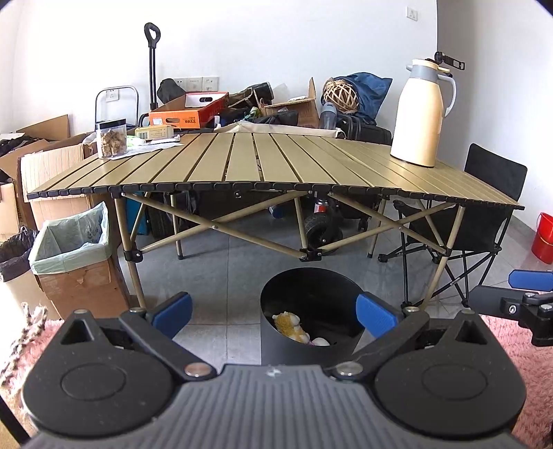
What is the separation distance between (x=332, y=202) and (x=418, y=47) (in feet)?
4.247

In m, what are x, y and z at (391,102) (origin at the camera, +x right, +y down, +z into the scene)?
(0.726, -0.806, 1.353)

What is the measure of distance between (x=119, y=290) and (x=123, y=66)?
4.267 feet

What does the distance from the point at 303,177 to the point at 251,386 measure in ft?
1.282

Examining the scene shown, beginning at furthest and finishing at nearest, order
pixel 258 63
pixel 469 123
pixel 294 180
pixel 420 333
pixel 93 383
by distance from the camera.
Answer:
1. pixel 469 123
2. pixel 258 63
3. pixel 294 180
4. pixel 420 333
5. pixel 93 383

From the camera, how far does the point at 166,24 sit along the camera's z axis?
995 millimetres

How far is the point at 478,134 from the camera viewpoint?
5.838 feet

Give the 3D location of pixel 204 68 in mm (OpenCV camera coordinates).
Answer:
(-385, -892, 1179)

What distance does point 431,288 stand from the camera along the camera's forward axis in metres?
0.660

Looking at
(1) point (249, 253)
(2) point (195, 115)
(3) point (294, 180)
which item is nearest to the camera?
(3) point (294, 180)

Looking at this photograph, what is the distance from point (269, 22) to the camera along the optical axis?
108.1 centimetres

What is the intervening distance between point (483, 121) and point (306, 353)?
268.2 centimetres

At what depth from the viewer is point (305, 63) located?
48.02 inches

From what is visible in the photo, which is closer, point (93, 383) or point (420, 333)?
point (93, 383)

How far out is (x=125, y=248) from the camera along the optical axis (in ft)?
1.635

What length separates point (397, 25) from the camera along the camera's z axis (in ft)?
3.636

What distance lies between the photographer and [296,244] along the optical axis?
1.187m

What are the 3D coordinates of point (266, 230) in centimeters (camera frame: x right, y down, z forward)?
(-3.9, -0.2, 127.9)

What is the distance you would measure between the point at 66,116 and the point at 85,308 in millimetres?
1354

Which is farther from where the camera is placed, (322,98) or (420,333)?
(322,98)

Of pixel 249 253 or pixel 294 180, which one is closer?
pixel 294 180

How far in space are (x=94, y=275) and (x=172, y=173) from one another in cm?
31.9

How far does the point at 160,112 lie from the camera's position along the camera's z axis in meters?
0.841
